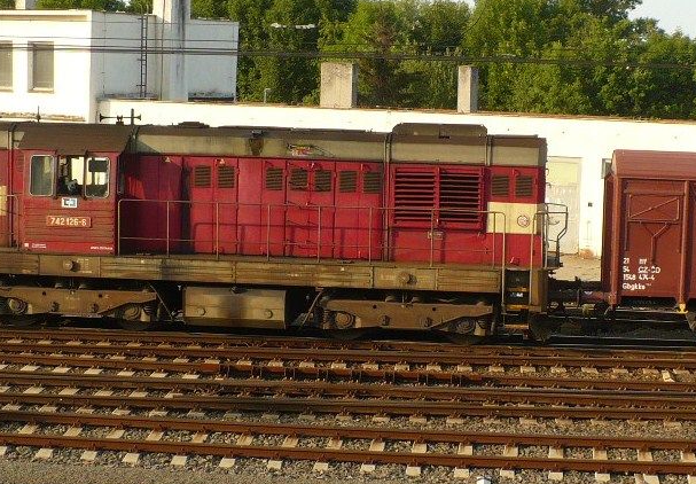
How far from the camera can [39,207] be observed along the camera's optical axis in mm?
18830

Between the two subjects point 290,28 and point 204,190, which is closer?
point 204,190

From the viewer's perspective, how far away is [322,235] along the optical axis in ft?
60.9

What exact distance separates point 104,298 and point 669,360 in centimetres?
867

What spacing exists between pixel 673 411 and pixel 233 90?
113ft

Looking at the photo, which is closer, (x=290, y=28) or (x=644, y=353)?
(x=644, y=353)

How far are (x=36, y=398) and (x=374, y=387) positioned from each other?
165 inches

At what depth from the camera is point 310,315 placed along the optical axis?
1834 cm

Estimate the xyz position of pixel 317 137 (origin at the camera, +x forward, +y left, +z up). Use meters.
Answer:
(18.49, 0.48, 1.63)

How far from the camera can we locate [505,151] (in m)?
18.0

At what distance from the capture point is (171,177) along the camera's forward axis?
18.9 meters

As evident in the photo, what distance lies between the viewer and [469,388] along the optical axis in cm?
1586

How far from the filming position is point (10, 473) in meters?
12.4

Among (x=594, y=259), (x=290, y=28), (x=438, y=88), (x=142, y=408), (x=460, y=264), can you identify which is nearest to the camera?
(x=142, y=408)

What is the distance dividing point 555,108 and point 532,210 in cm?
4316

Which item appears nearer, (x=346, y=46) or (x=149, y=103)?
(x=149, y=103)

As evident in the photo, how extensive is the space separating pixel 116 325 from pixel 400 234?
5.06 metres

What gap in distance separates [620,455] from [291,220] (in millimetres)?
7296

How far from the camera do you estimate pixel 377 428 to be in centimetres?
1370

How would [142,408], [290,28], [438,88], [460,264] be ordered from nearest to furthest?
[142,408] < [460,264] < [438,88] < [290,28]

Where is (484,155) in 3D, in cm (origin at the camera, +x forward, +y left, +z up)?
(1798, -207, 132)

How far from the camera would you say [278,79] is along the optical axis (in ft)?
249

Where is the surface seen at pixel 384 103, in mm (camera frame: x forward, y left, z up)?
(66355, -2057, 7715)
